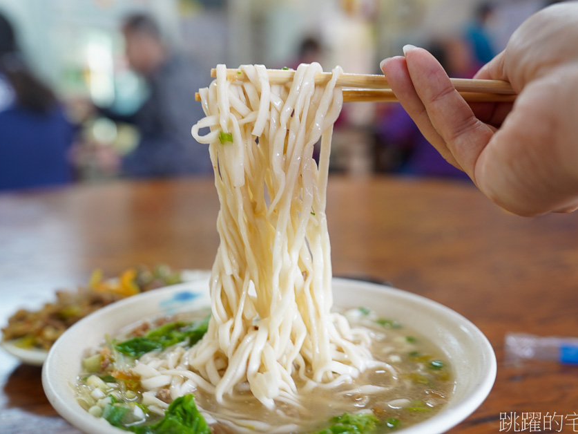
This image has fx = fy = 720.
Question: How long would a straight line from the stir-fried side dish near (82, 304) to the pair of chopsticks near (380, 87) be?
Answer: 21.5 cm.

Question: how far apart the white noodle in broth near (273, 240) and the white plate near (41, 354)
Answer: 13.6 cm.

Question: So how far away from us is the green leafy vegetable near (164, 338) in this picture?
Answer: 38.3 cm.

